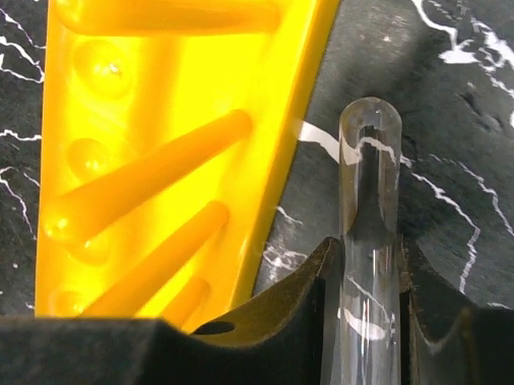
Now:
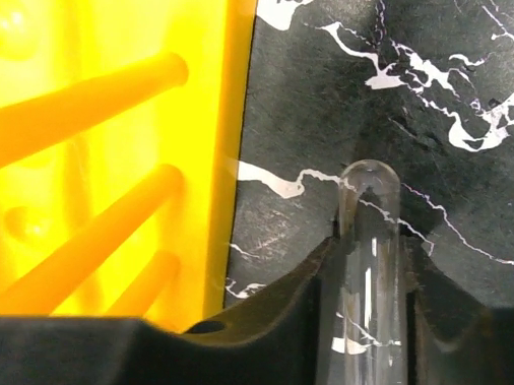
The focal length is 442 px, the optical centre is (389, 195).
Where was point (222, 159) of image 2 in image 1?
[289, 117]
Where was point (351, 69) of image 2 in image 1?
[429, 41]
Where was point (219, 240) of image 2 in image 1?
[269, 203]
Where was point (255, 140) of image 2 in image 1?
[323, 101]
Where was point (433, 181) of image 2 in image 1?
[489, 163]
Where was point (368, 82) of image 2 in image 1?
[442, 56]
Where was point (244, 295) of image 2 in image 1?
[278, 263]
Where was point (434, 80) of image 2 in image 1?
[506, 61]
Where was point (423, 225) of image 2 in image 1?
[472, 207]
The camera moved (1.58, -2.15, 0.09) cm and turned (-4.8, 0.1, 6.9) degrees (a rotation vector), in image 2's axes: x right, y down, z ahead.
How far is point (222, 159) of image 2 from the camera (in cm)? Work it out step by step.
Same point in image 1: (289, 117)
Lens distortion: small
Without the rotation = (289, 117) rotated by (4.8, -0.1, -6.9) degrees = (275, 91)
Shift in y = 91 - 159 = -68 px
Pixels from centre = 91 - 195 = -104 px
Depth = (focal length × move down - pixels from centre × move ahead) / shift = (442 × (-2.15) - (-104) × 0.09) / (-68) = (-950.3 - (-9.36)) / (-68) = -940.94 / (-68) = 13.8 cm
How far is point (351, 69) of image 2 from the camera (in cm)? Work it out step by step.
Same point in image 1: (429, 41)
Lens distortion: small
Without the rotation = (429, 41) rotated by (4.8, -0.1, -6.9) degrees = (408, -6)
Shift in y = -6 - 69 = -75 px
Pixels from centre = -6 - 195 = -201 px
Depth = (focal length × move down - pixels from centre × move ahead) / shift = (442 × (-2.15) - (-201) × 0.09) / (-75) = (-950.3 - (-18.09)) / (-75) = -932.21 / (-75) = 12.4 cm
